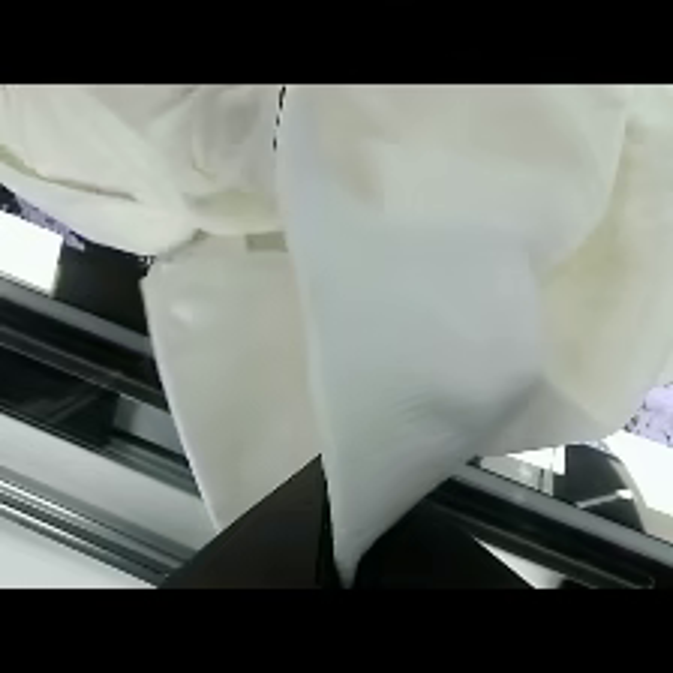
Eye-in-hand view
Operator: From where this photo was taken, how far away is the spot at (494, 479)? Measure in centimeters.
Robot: 39.8 cm
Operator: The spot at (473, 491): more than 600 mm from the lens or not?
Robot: nope
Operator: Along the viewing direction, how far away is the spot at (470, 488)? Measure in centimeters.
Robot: 40.3 cm
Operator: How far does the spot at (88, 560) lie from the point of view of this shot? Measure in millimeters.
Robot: 478 mm
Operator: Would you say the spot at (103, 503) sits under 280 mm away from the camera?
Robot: nope
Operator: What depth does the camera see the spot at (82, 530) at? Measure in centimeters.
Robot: 47.6 cm
